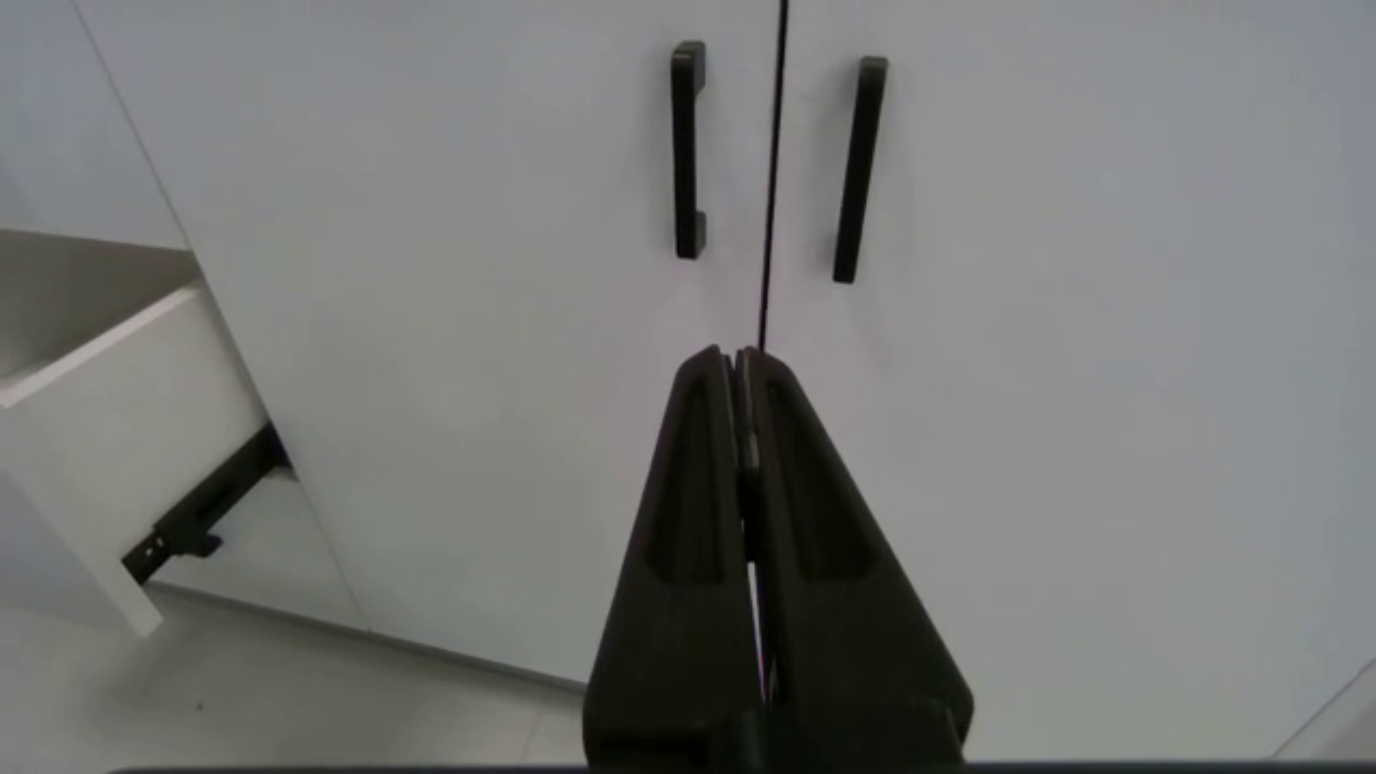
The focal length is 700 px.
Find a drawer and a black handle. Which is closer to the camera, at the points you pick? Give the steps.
Drawer: at (132, 409), depth ≈ 47.1 cm
Black handle: at (871, 65), depth ≈ 28.3 cm
Compare the depths: 28.3 < 47.1
Closer to the camera: black handle
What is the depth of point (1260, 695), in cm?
46.8
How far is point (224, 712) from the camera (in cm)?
75.7
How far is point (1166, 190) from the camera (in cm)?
30.2
